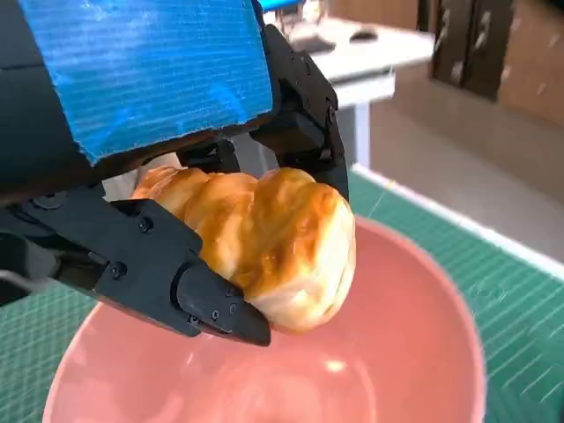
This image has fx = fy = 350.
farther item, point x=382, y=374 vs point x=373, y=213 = point x=373, y=213
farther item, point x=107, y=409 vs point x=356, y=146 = point x=356, y=146
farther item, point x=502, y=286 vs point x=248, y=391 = point x=502, y=286
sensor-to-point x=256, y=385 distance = 9.1 inches
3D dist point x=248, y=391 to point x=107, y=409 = 3.5 inches
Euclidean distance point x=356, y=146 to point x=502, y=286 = 33.0 inches
